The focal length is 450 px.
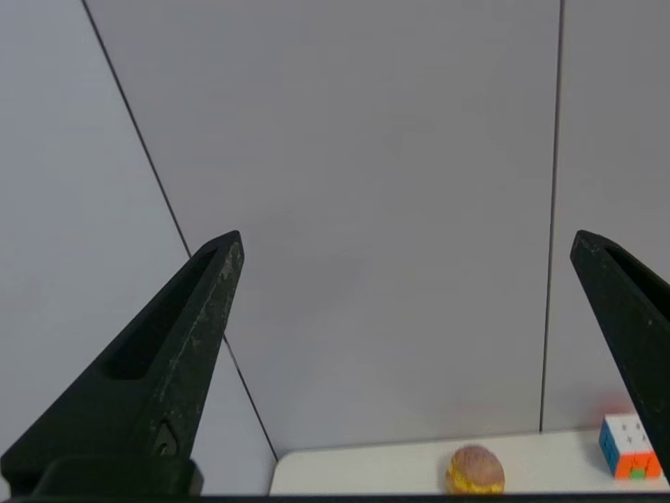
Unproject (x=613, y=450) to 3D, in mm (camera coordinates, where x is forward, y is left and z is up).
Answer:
(541, -356, -255)

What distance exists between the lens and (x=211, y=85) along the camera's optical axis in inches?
16.86

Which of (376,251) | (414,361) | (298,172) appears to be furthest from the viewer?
(414,361)

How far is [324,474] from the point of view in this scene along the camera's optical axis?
662 mm

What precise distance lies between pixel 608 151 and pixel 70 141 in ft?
1.583

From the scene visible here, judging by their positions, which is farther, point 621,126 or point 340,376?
point 340,376

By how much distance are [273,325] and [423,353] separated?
19.5 cm

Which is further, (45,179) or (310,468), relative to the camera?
(310,468)

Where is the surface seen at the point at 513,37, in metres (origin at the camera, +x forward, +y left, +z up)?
(0.378, -0.155, 0.186)

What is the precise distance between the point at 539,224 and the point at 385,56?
234mm

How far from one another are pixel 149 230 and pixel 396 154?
0.851 ft

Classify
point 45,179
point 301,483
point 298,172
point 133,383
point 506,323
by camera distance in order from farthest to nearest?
point 301,483 → point 506,323 → point 298,172 → point 45,179 → point 133,383

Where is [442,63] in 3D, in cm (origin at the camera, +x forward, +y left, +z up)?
(39.6, -9.6, 16.8)

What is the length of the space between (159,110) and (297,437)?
49.2cm

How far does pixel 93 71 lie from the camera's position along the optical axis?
0.412 metres

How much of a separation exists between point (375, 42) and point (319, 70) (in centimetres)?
5.5

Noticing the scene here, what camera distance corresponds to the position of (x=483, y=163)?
43.7 cm

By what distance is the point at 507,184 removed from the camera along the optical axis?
0.445 meters

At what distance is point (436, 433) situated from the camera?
651 mm

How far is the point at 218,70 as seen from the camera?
1.381 feet

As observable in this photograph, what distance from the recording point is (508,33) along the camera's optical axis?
0.377 metres

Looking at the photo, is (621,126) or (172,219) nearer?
(621,126)

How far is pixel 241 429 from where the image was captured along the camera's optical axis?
598mm
